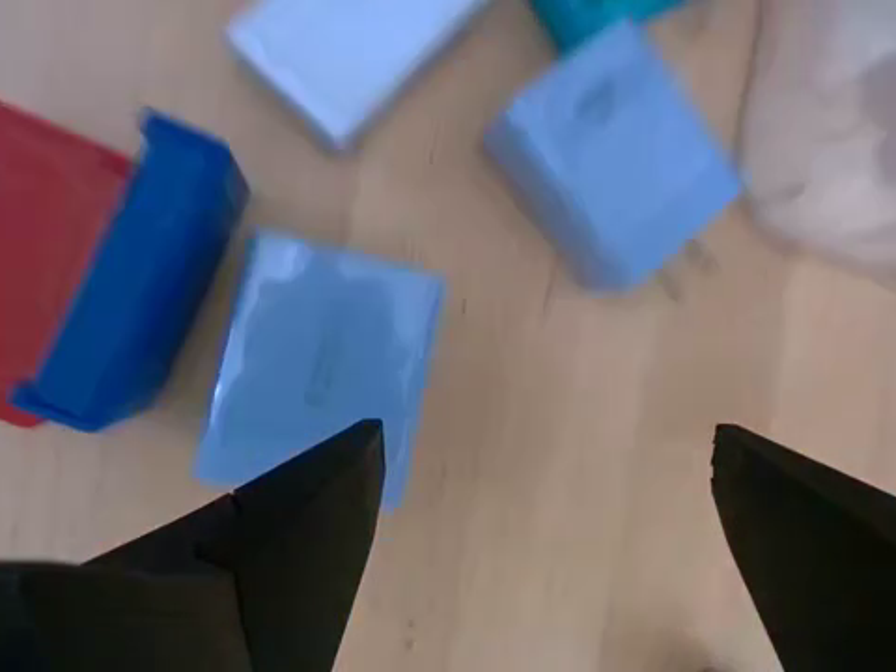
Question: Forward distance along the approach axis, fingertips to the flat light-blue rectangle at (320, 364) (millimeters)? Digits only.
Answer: 27

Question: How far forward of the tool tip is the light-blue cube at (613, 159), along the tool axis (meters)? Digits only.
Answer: 0.057

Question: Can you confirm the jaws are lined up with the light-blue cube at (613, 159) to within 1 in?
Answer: nope

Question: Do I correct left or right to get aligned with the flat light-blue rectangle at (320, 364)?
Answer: left

